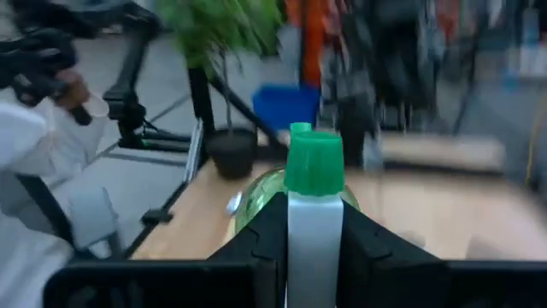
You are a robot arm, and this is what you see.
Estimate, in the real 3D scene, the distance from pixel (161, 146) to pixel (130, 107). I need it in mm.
131
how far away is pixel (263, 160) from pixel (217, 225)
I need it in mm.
234
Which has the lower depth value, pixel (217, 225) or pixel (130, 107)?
pixel (217, 225)
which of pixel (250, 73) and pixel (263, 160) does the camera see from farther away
pixel (250, 73)
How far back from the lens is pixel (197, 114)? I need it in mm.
678
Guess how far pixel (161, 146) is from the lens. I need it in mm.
780
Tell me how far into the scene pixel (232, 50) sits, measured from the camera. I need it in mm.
514
